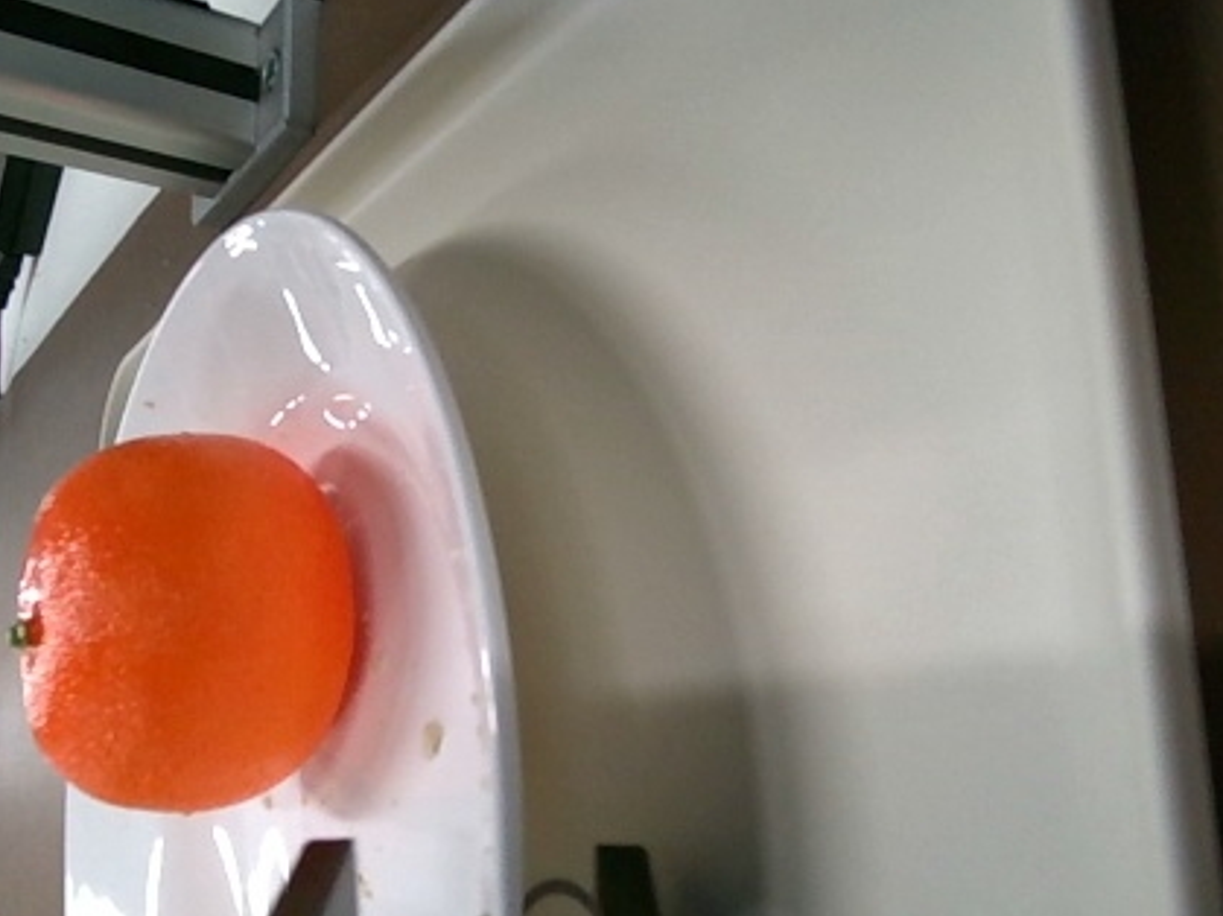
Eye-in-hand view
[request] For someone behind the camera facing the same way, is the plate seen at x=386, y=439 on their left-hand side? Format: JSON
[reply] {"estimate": "yes"}
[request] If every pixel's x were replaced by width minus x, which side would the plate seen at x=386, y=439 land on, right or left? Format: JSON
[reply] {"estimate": "right"}
